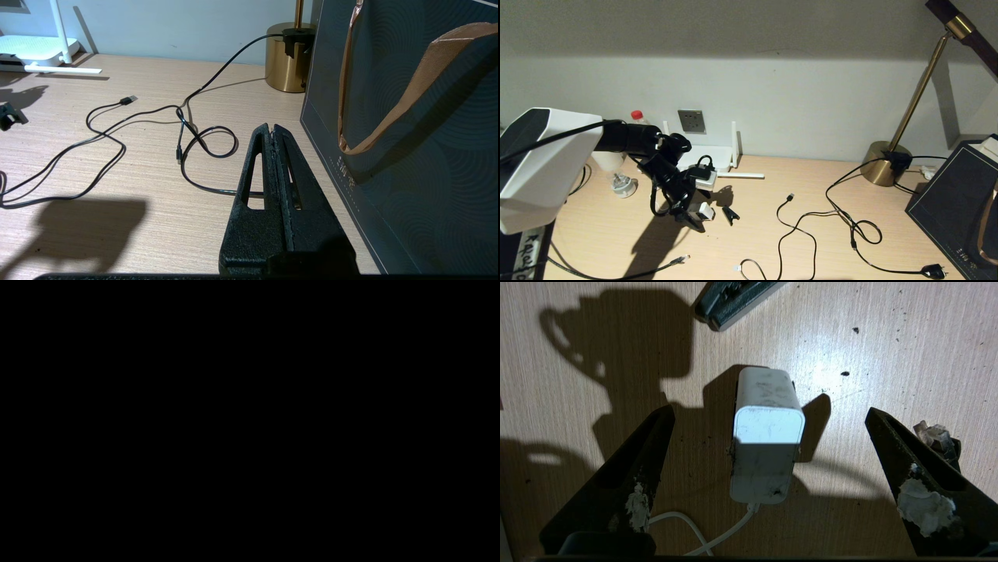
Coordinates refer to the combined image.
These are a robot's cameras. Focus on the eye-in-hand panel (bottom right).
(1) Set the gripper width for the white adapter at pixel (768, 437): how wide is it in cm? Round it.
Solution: 3
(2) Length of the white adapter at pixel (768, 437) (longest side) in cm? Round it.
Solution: 7
